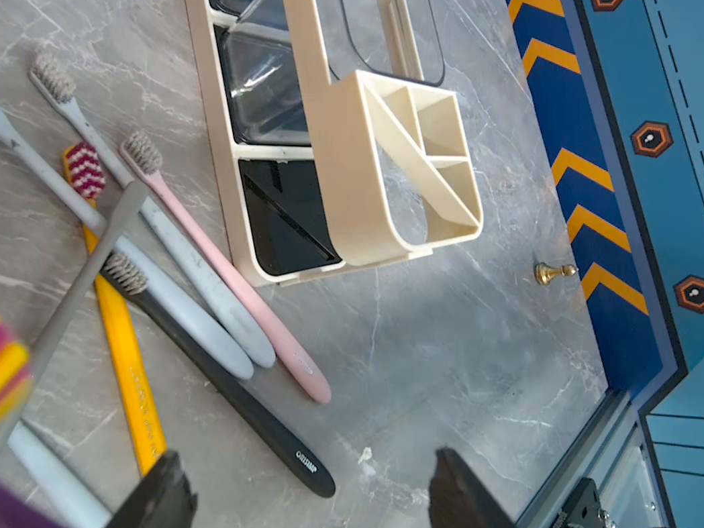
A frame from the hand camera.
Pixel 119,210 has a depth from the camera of 20.3 centimeters.
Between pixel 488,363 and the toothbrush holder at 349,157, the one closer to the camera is the toothbrush holder at 349,157.
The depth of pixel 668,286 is 65.6 centimeters.
